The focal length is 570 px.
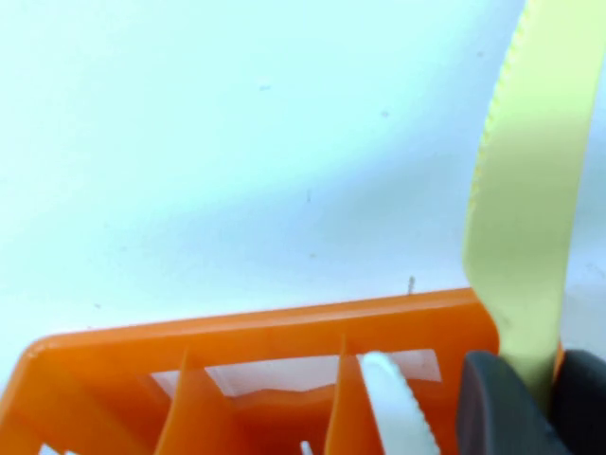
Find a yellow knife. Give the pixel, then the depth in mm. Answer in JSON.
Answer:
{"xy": [525, 209], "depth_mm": 112}

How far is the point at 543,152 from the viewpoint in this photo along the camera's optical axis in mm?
110

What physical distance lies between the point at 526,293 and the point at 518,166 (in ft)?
0.082

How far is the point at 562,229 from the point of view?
4.43 inches

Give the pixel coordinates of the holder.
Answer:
(284, 331)

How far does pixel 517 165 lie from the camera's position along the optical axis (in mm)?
110

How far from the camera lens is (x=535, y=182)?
111 mm

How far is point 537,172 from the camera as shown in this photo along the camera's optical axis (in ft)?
0.362

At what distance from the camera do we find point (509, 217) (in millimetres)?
112

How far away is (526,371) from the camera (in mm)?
106

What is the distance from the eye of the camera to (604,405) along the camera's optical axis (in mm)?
94

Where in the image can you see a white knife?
(393,408)

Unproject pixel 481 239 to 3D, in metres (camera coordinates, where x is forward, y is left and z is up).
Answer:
(0.113, -0.035, 0.000)

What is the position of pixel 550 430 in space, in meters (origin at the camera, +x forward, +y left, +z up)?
(0.088, -0.038, -0.029)
